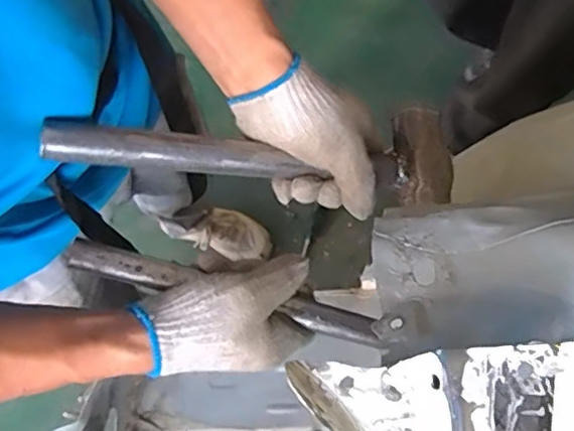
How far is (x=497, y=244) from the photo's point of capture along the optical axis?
10.31 inches

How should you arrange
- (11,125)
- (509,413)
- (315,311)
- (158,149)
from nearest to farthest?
1. (509,413)
2. (11,125)
3. (158,149)
4. (315,311)

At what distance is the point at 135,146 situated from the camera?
0.396 meters

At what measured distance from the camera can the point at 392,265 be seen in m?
0.279

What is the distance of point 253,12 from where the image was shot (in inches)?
15.78

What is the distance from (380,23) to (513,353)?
1532mm

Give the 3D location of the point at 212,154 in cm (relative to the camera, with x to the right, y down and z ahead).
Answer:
(-5.3, -4.4, 41.8)

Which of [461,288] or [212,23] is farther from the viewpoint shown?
[212,23]

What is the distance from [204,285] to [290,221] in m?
0.975

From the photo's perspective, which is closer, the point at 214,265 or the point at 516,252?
the point at 516,252

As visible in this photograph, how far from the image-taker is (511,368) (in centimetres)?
20.9

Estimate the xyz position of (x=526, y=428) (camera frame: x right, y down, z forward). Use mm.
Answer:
(83, 73, 201)

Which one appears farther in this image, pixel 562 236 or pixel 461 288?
pixel 461 288

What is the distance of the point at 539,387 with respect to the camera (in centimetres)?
20.5

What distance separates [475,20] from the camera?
990mm

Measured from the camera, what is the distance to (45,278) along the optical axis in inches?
23.07

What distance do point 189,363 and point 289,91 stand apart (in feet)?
0.656

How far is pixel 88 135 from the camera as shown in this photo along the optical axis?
1.265ft

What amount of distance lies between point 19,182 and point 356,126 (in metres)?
0.244

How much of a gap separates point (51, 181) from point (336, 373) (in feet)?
1.000

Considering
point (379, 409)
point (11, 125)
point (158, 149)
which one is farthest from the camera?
point (158, 149)

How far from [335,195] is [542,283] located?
0.230 meters

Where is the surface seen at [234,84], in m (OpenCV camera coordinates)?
(-0.039, -0.096, 0.427)
